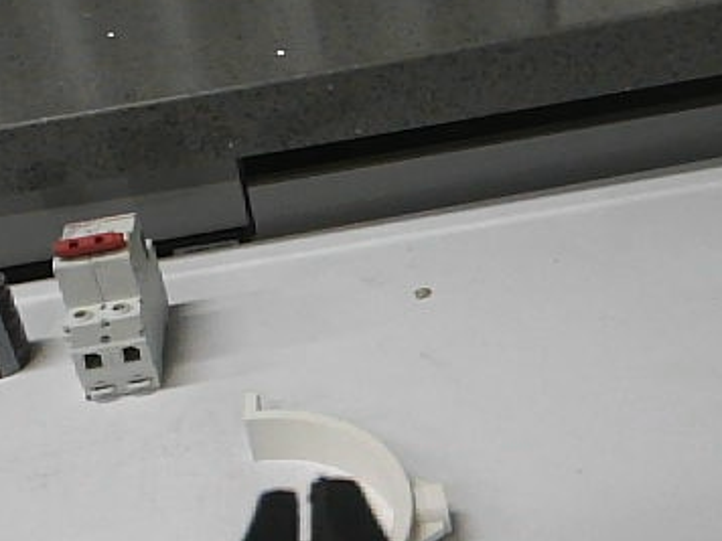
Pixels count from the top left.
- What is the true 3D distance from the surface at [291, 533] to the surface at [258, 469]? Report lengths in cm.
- 30.9 centimeters.
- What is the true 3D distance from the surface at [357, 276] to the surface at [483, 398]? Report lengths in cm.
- 12.9 centimeters.
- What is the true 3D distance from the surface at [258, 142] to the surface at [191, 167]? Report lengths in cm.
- 4.0 centimeters.
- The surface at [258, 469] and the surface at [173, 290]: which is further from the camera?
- The surface at [173, 290].
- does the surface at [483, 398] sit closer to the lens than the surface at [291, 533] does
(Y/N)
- N.
